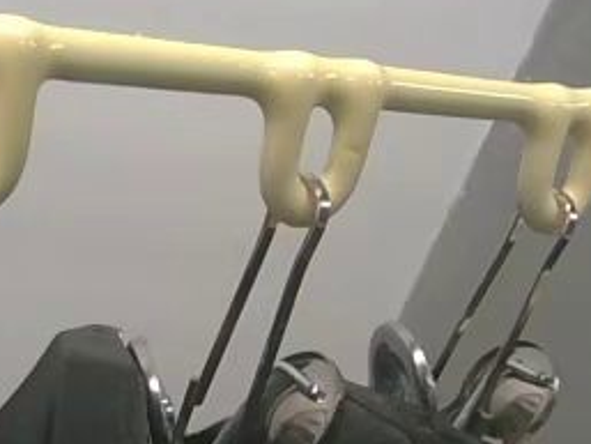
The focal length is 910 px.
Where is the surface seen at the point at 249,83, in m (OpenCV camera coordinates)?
(-0.007, -0.019, 0.131)

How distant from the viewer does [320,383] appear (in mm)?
102

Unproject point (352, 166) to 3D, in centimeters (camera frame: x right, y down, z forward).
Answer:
(0.8, -0.8, 14.7)

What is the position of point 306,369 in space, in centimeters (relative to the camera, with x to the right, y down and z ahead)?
(0.1, 1.7, 10.5)

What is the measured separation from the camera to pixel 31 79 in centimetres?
11.3

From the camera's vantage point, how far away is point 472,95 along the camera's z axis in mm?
168

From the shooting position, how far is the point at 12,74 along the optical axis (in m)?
0.111

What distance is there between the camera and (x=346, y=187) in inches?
5.83

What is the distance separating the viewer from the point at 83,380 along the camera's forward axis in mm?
82

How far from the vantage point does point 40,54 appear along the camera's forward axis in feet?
0.371

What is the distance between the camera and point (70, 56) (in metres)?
0.117

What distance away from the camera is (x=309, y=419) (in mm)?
99
